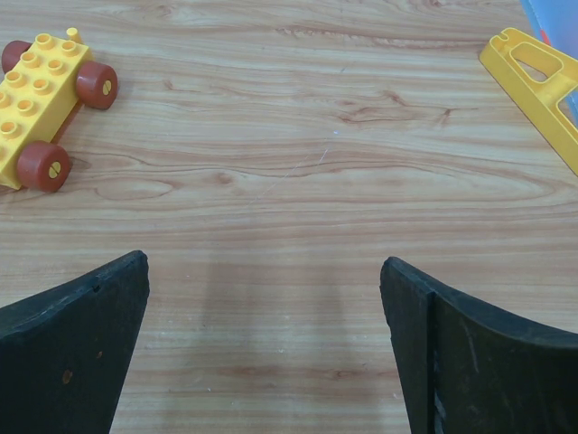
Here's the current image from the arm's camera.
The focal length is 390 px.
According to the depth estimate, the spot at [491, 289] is 8.9 in from the camera.
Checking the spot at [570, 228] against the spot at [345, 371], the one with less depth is the spot at [345, 371].
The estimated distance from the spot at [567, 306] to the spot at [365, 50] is 8.7 in.
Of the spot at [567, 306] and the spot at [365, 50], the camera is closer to the spot at [567, 306].
